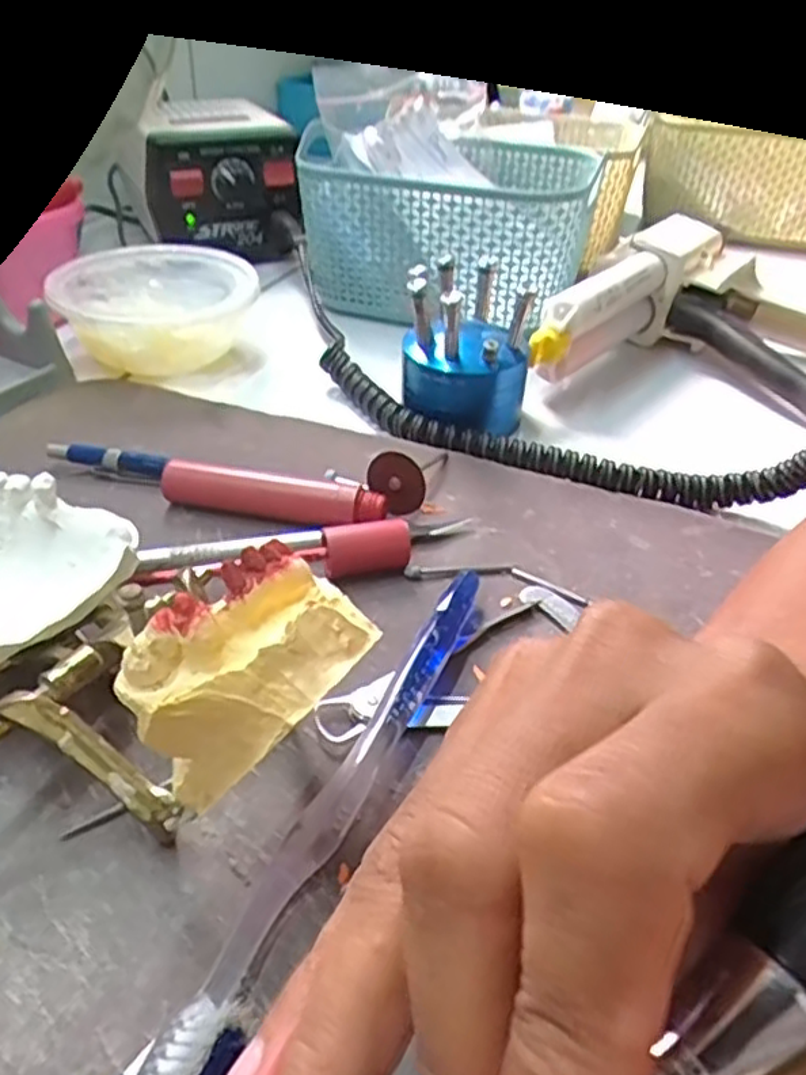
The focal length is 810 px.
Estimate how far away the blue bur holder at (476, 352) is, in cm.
37.1
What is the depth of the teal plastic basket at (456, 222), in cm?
48.8
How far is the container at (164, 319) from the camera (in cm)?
43.2
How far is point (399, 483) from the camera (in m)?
0.315
